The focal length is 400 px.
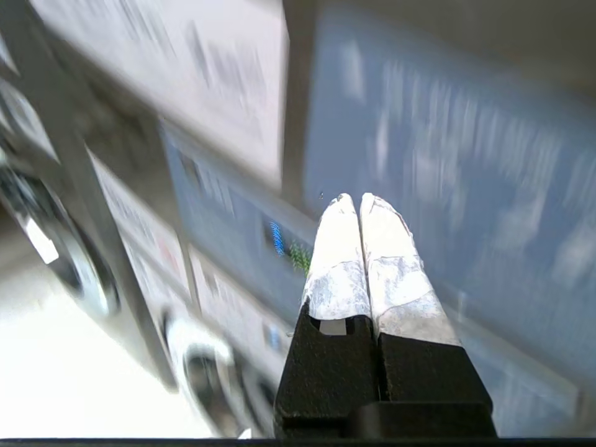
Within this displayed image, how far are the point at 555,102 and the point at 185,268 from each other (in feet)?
1.20

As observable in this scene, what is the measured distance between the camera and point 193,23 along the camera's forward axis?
0.651 ft

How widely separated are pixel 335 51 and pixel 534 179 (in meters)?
0.09

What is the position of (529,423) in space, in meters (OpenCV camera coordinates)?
(0.118, 0.102, 0.197)

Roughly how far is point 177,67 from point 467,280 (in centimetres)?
18.7

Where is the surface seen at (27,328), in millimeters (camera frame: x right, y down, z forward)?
(-884, 342, 1374)

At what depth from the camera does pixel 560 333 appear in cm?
15.4

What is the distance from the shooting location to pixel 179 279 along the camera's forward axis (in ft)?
1.49

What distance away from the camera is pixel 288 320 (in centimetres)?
31.1

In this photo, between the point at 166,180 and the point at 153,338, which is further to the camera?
the point at 153,338

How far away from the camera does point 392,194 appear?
0.17m

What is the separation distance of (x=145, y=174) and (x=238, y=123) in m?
0.17

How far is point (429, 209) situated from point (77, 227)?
72.6 cm

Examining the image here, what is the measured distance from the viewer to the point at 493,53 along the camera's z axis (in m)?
0.12

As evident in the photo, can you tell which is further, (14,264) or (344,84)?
(14,264)

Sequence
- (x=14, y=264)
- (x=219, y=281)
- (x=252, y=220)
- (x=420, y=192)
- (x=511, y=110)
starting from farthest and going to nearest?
1. (x=14, y=264)
2. (x=219, y=281)
3. (x=252, y=220)
4. (x=420, y=192)
5. (x=511, y=110)

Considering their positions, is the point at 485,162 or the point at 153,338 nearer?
the point at 485,162

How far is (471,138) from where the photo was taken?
13.5cm

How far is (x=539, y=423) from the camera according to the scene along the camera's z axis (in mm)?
192

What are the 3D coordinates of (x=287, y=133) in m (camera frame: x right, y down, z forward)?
(-0.005, -0.043, 0.195)

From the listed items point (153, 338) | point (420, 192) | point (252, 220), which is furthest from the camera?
point (153, 338)

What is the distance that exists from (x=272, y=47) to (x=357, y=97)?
4.4cm

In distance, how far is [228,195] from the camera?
0.877ft
